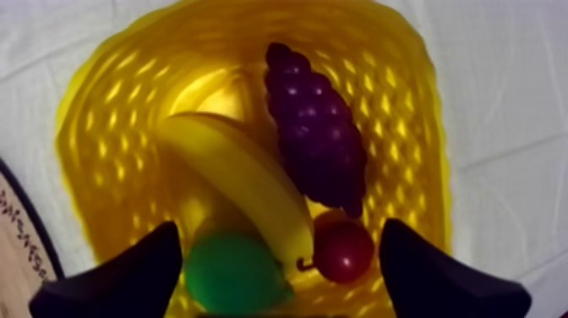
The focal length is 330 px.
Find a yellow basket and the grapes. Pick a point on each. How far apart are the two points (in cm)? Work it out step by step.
Yellow basket: pixel (101, 118), depth ≈ 14.7 cm
Grapes: pixel (318, 135), depth ≈ 19.1 cm
Offset in the image plane ≈ 11.3 cm
Depth offset = 19.1 − 14.7 = 4.4 cm
Distance = √(offset in the image plane² + depth offset²) = √(11.3² + 4.4²) = 12.1 cm
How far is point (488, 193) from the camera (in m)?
0.273
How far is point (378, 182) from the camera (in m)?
0.221
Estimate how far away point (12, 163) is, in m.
0.215
